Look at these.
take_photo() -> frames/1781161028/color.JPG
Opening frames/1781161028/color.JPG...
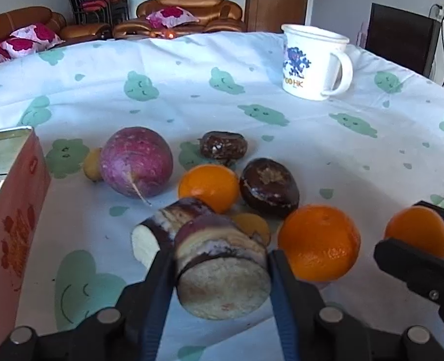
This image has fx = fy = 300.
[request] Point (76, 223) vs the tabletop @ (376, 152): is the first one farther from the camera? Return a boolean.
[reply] false
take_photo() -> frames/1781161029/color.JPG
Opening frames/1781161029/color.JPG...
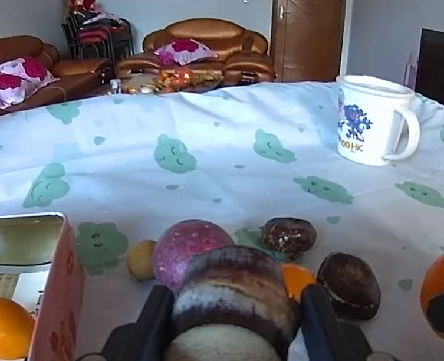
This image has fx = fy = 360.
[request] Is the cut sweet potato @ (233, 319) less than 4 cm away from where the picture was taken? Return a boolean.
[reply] false
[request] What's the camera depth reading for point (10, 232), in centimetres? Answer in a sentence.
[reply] The range from the camera to point (10, 232) is 21.6 cm.
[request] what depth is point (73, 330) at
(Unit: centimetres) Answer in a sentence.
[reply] The estimated depth of point (73, 330) from the camera is 18.2 cm.
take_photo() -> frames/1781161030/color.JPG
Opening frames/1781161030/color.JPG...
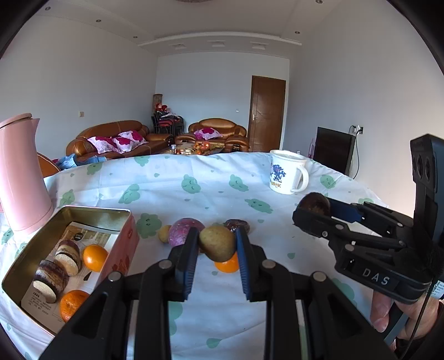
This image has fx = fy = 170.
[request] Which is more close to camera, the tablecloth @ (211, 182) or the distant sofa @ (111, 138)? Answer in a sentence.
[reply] Comparing how far the tablecloth @ (211, 182) and the distant sofa @ (111, 138) are from the camera, the nearer is the tablecloth.
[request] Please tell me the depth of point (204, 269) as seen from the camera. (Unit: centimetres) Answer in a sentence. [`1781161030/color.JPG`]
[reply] The camera sees point (204, 269) at a depth of 19.4 cm.
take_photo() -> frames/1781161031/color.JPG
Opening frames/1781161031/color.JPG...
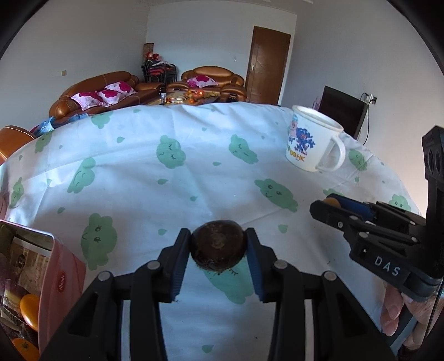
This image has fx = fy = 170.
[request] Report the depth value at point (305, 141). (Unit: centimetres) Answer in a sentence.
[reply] Along the camera's viewing axis, point (305, 141) is 24.2 cm out.
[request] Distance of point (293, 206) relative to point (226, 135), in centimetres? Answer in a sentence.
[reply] Measured point to point, point (226, 135) and point (293, 206) are 16.7 cm apart.
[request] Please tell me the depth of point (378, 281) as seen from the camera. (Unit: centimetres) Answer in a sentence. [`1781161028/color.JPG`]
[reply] The range from the camera to point (378, 281) is 16.2 cm.
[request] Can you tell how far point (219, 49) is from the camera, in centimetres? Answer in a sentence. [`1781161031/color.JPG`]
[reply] In camera coordinates, point (219, 49) has a depth of 292.8 cm.
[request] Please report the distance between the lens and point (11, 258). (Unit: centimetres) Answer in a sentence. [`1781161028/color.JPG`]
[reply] The scene depth at point (11, 258) is 13.7 cm.
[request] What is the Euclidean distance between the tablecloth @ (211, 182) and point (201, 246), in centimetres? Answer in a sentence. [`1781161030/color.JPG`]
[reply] Taking depth into account, the tablecloth @ (211, 182) and point (201, 246) are 32.4 cm apart.
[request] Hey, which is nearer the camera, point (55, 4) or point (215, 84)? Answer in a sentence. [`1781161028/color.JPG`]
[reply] Between point (215, 84) and point (55, 4), the nearer to the camera turns out to be point (215, 84).
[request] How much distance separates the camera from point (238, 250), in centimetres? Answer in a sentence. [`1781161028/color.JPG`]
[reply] Measured from the camera, point (238, 250) is 10.5 cm away.
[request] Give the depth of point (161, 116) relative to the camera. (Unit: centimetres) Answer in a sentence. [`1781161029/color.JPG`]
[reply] In camera coordinates, point (161, 116) has a depth of 42.5 cm.
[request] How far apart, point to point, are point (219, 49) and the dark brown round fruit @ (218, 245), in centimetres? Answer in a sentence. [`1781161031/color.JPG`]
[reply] The straight-line distance between point (219, 49) and the dark brown round fruit @ (218, 245) is 430.9 cm.
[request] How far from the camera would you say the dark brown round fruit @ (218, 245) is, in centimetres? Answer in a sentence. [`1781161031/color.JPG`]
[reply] The scene depth at the dark brown round fruit @ (218, 245) is 10.2 cm.
